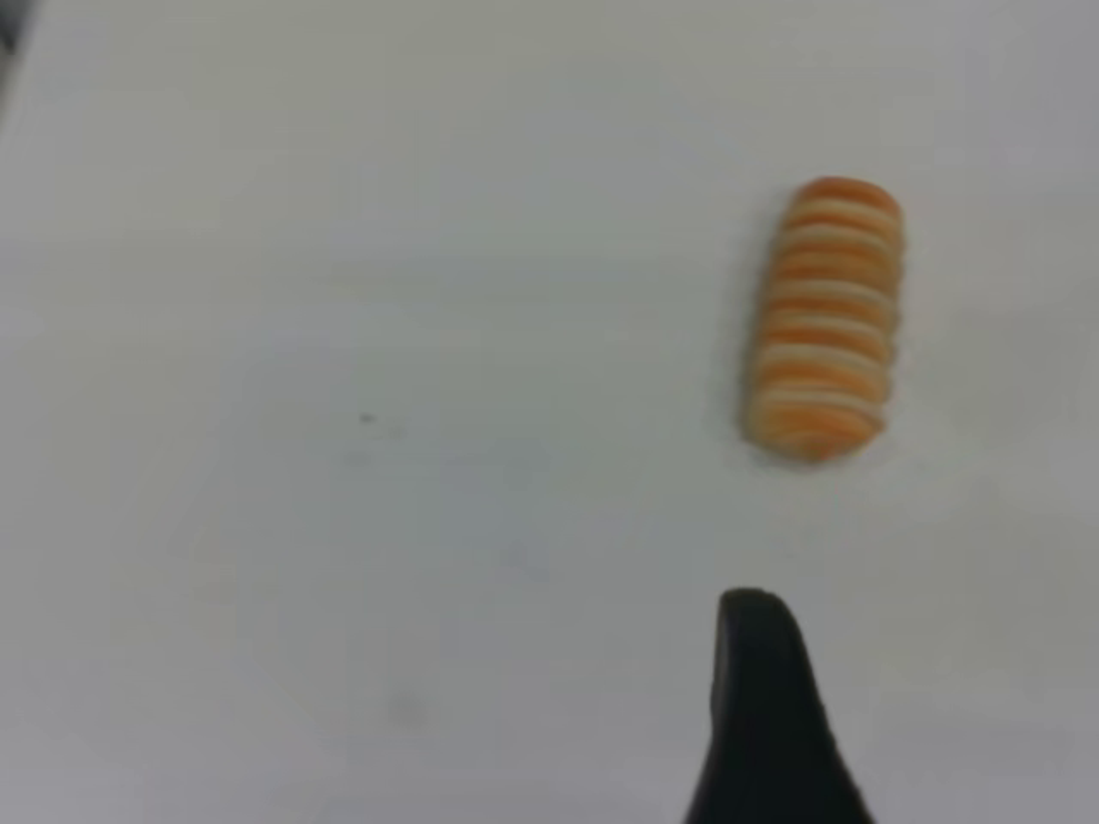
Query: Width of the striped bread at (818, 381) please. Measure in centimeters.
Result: 5.9 centimeters.
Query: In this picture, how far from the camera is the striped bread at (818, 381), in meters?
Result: 0.456 meters.
